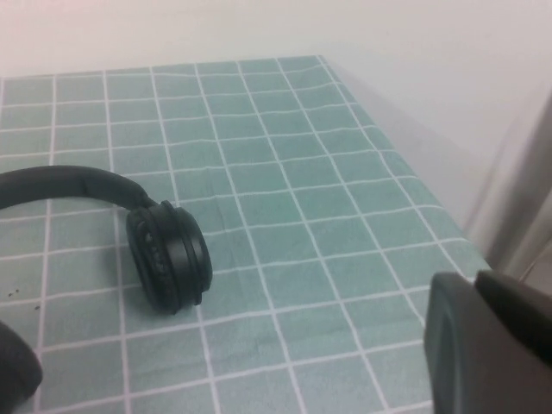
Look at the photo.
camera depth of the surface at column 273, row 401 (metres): 0.39
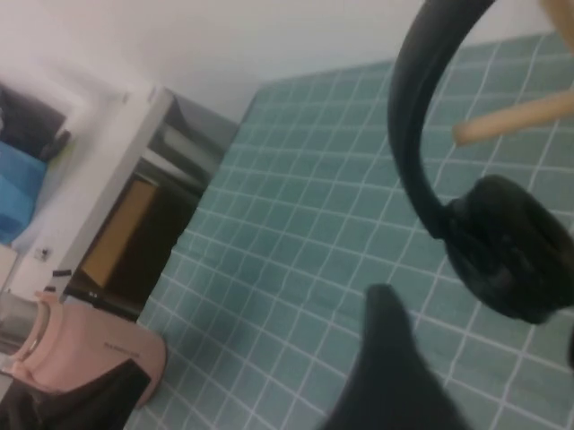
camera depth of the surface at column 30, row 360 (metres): 0.60
